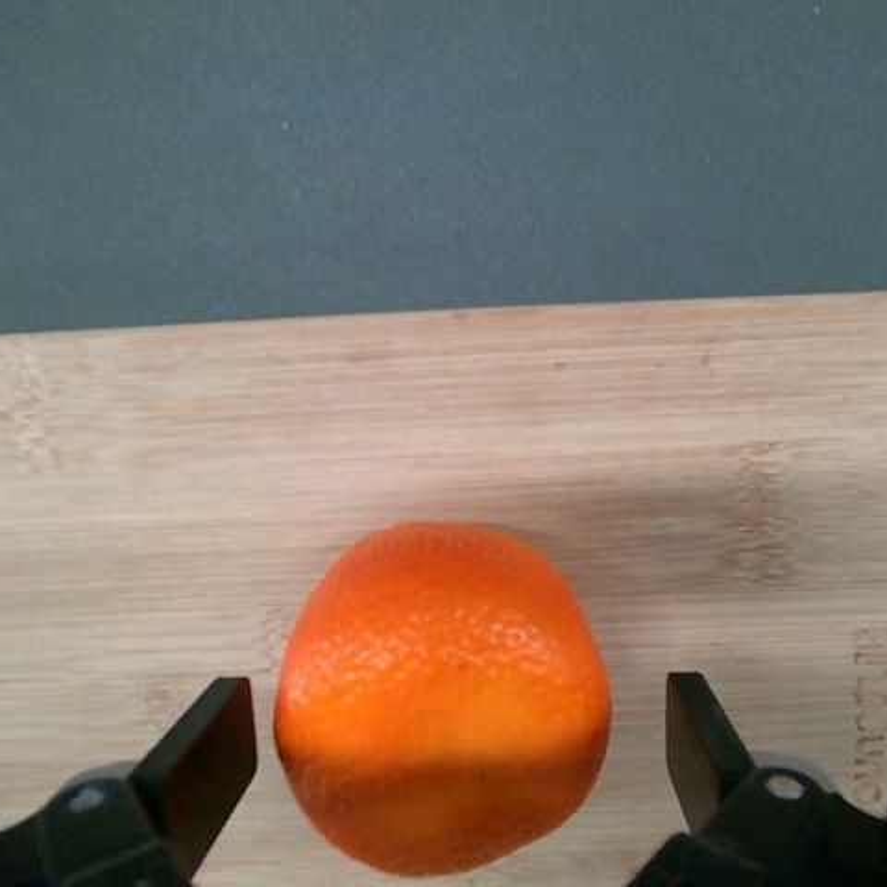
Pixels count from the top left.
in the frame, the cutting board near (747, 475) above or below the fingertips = above
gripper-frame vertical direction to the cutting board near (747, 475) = up
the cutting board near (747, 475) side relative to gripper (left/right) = right
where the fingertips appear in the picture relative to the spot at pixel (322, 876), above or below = above
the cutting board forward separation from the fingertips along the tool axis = 1.9 cm
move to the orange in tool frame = left 0.1 cm, up 2.0 cm, back 3.9 cm
